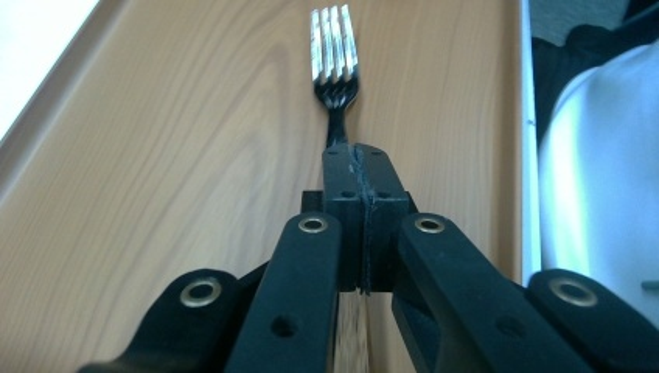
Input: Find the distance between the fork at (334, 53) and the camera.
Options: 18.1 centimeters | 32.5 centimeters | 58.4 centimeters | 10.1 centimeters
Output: 18.1 centimeters
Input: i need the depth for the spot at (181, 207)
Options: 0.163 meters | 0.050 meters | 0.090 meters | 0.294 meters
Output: 0.163 meters
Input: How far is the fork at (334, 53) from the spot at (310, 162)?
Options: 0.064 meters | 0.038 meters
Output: 0.064 meters
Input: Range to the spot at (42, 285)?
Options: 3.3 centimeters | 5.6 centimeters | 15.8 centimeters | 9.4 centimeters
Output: 15.8 centimeters
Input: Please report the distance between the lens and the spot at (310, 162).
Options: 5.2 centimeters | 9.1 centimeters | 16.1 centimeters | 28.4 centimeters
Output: 16.1 centimeters
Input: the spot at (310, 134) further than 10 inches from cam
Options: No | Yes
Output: No
